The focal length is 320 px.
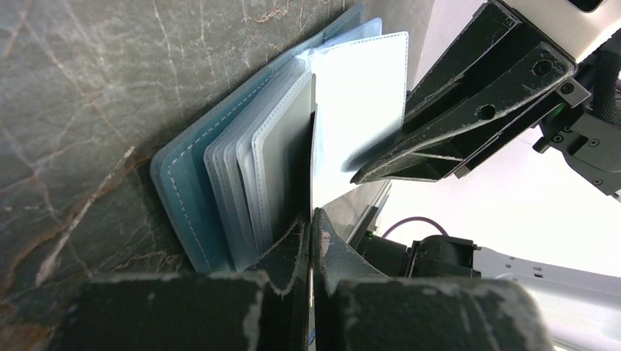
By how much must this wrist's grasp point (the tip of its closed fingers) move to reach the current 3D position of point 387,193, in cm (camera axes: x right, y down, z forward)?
(15.8, 1.8, 53.6)

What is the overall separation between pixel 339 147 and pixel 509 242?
25.24 inches

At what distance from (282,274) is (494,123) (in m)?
0.169

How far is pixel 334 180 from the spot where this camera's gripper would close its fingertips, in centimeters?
4.4

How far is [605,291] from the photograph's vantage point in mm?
326

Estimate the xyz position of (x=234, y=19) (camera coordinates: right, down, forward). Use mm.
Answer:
(-24, -47, 94)

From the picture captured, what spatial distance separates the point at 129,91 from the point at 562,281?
1.425 feet

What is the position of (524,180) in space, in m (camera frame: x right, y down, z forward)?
(0.407, 0.009, 0.611)

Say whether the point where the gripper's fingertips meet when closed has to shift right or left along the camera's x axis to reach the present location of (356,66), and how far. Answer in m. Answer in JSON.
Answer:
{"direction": "right", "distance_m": 0.022}

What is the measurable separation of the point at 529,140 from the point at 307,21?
60.6cm

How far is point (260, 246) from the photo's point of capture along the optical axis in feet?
0.375

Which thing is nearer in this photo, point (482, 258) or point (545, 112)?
point (545, 112)

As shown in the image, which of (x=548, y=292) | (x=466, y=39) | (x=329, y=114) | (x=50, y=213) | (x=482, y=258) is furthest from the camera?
(x=482, y=258)

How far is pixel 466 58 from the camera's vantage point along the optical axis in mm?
182

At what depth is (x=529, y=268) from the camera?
361 mm

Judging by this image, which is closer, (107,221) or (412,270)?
(107,221)

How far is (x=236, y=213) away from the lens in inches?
3.97

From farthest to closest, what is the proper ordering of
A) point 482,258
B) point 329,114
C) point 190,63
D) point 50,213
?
1. point 482,258
2. point 329,114
3. point 190,63
4. point 50,213

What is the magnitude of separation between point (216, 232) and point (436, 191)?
2.141 feet

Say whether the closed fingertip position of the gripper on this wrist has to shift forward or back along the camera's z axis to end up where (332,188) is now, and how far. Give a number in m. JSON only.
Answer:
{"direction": "forward", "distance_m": 0.042}

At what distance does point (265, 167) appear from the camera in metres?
0.101

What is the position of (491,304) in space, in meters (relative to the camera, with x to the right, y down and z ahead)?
(0.018, 0.013, 0.032)

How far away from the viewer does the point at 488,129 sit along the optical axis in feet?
0.630

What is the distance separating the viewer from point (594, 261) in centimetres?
60.5

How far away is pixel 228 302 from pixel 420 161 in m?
0.195

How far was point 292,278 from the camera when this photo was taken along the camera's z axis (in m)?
0.073

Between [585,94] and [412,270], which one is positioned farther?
[412,270]
